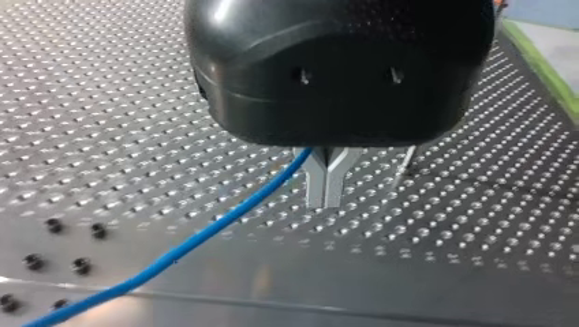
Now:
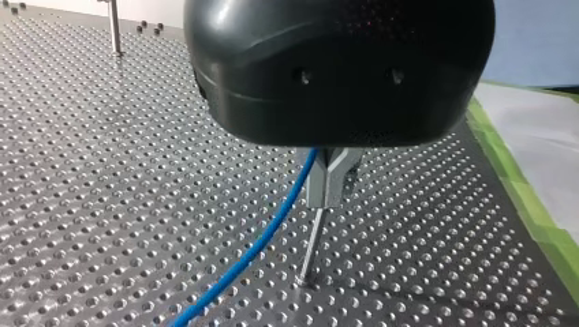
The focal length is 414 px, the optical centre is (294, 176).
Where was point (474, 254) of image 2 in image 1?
[545, 158]
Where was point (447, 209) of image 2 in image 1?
[515, 123]
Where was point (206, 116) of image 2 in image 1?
hidden
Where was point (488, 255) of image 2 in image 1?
[557, 159]
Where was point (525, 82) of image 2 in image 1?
[565, 26]
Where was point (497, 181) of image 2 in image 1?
[556, 104]
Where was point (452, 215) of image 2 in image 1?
[521, 128]
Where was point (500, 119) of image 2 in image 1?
[549, 54]
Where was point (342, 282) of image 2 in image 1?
[436, 173]
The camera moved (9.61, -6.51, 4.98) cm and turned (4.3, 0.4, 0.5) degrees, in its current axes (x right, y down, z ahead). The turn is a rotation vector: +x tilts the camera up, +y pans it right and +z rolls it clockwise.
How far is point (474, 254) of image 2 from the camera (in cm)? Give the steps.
Match in image 1: (545, 158)
Lens distortion: small
Corrected for the turn = (545, 158) rotated by (-4.3, -0.4, -0.5) degrees = (541, 187)
Parallax in x = 541 − 474 = 67 px
Pixels from centre = 541 − 294 = 247 px
Depth = (focal length × move right − pixels from centre × move ahead) / parallax = (414 × 9.61 − 247 × 4.98) / 67 = (3978.54 − 1230.06) / 67 = 2748.48 / 67 = 41.0 cm
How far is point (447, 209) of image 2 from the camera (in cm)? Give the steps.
Match in image 1: (515, 123)
Lens distortion: small
Corrected for the turn = (515, 123) rotated by (-4.3, -0.4, -0.5) degrees = (509, 153)
Parallax in x = 509 − 447 = 62 px
Pixels from centre = 509 − 294 = 215 px
Depth = (focal length × move right − pixels from centre × move ahead) / parallax = (414 × 9.61 − 215 × 4.98) / 62 = (3978.54 − 1070.7) / 62 = 2907.84 / 62 = 46.9 cm
